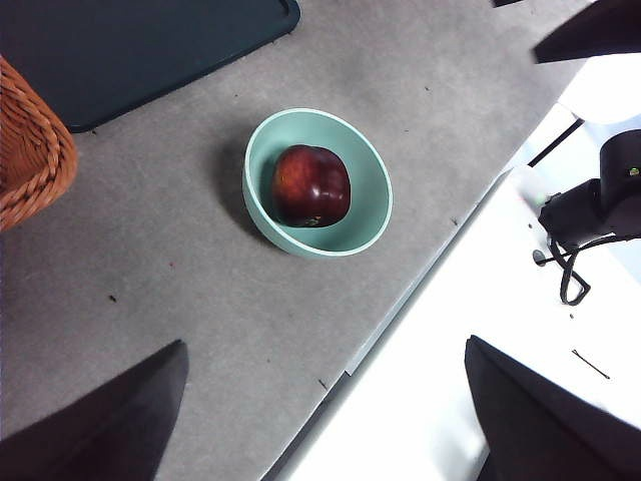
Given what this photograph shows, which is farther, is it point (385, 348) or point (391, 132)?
point (391, 132)

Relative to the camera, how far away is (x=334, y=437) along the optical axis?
13.10 inches

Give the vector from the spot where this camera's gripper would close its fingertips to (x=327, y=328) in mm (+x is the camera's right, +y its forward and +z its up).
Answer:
(-2, 236, -39)

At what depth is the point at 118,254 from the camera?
307 mm

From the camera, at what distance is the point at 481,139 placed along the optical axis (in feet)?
1.723

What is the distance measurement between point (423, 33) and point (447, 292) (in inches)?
12.45

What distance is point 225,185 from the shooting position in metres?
0.361

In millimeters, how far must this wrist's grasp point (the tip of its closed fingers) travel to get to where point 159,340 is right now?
213

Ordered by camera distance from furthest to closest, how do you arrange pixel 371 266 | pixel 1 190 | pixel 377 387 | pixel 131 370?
pixel 371 266
pixel 377 387
pixel 1 190
pixel 131 370

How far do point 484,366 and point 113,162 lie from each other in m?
0.301

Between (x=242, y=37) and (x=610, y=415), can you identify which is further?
(x=242, y=37)

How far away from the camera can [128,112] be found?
13.48 inches

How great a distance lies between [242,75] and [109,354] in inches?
10.01

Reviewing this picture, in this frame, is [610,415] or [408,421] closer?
[610,415]

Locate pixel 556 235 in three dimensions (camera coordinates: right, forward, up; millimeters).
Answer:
(254, 509, 6)

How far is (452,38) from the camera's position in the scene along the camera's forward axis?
22.28 inches

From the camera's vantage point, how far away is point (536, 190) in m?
0.540

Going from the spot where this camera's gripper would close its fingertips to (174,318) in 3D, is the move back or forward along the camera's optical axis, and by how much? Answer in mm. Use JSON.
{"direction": "forward", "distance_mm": 186}

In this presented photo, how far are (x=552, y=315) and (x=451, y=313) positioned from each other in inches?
5.36

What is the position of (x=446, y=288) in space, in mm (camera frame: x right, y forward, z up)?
(111, 429, -44)

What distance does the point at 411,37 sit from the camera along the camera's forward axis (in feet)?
1.735

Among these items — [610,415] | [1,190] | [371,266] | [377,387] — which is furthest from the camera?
[371,266]

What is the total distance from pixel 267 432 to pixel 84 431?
253mm

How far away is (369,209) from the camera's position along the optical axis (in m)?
0.370

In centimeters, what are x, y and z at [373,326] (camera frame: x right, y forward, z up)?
(3.7, 37.8, -7.1)

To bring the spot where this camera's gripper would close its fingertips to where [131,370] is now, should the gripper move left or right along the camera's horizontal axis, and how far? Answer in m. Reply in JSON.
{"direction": "left", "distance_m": 0.045}

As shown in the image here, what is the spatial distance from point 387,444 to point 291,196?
202 mm
